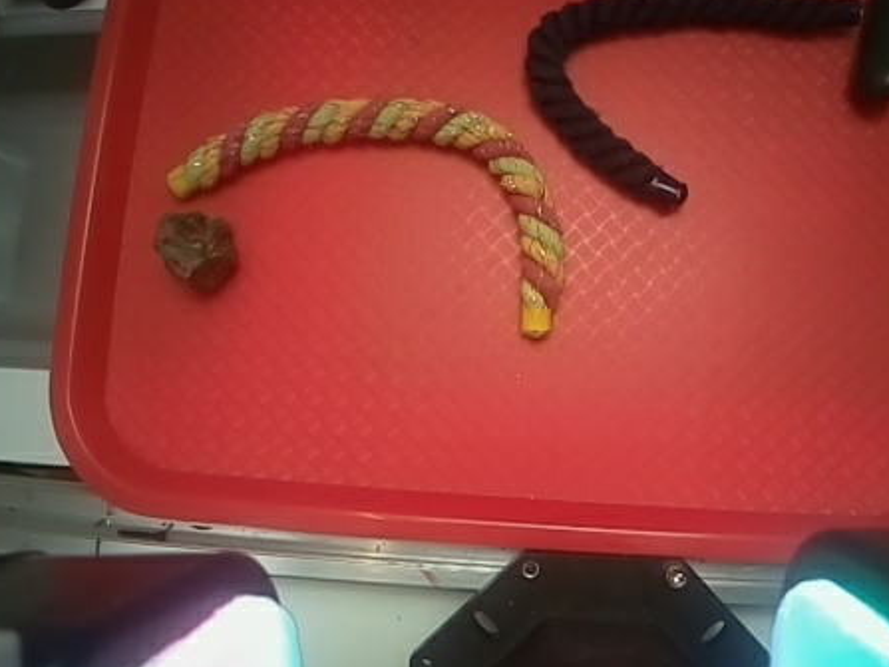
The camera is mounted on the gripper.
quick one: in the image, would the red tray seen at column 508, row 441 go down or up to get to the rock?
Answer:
Up
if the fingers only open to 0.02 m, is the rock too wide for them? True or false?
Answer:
True
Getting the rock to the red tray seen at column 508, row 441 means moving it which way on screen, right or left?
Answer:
Right
